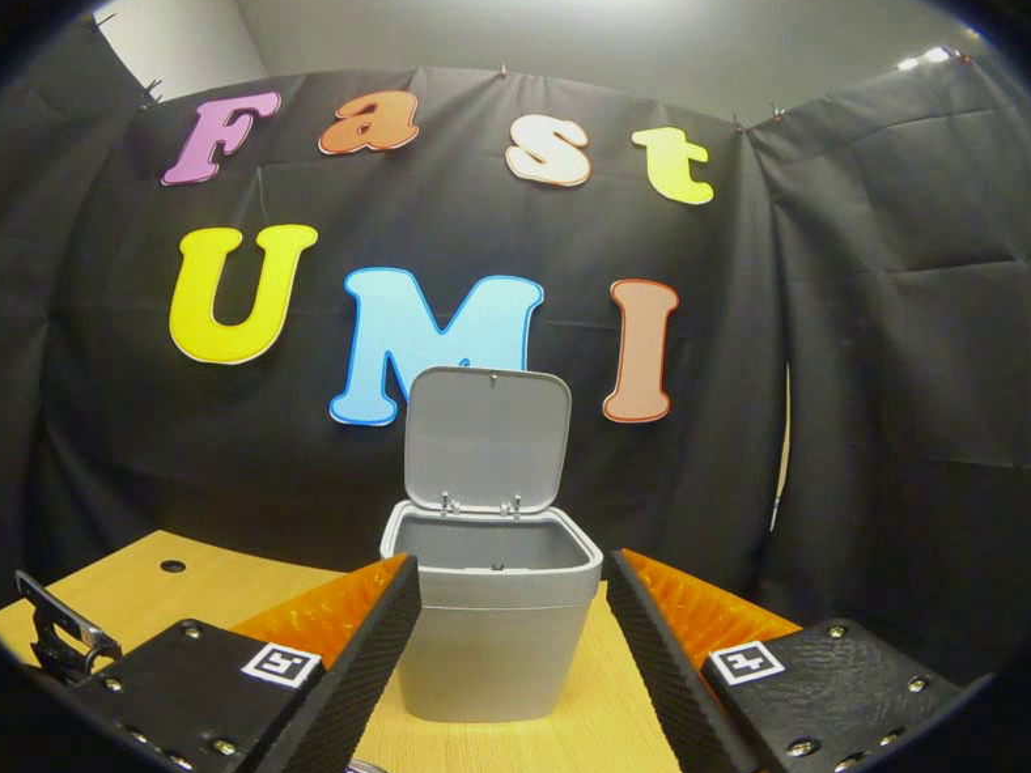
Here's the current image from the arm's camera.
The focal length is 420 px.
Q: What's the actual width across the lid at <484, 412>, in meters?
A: Something like 0.187 meters.
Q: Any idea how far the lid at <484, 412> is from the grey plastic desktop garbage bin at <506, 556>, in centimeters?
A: It's about 21.6 centimeters.
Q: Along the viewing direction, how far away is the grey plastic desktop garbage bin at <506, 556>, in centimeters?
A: Depth: 49.2 centimeters.
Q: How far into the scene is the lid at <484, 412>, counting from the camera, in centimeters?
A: 47.2 centimeters, roughly.
